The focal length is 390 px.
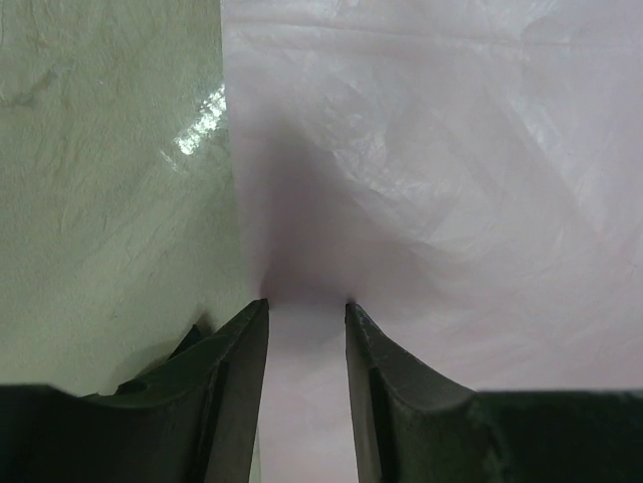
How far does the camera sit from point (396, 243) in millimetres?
153

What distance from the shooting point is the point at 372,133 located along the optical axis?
13.5 cm

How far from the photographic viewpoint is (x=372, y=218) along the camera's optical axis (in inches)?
5.86

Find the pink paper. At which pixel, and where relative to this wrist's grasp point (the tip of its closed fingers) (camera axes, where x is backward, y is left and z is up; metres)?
[452,151], offset (0.011, -0.052, 0.057)

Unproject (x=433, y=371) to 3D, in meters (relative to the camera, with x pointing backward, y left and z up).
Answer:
(-0.084, -0.023, -0.027)

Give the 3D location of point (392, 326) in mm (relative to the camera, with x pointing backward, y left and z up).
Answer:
(-172, -28, -36)

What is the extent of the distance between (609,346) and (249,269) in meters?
0.165

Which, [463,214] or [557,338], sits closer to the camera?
[463,214]

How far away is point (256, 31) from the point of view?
12.1cm

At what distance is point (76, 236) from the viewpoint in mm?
153

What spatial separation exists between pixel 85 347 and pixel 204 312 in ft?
0.200

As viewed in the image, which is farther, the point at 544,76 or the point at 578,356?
the point at 578,356

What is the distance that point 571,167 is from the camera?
140 millimetres

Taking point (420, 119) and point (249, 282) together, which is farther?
point (249, 282)

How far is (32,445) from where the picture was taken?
0.032 meters

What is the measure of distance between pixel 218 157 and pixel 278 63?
1.51 inches

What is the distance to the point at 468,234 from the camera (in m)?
0.151

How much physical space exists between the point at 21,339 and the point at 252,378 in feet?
0.442
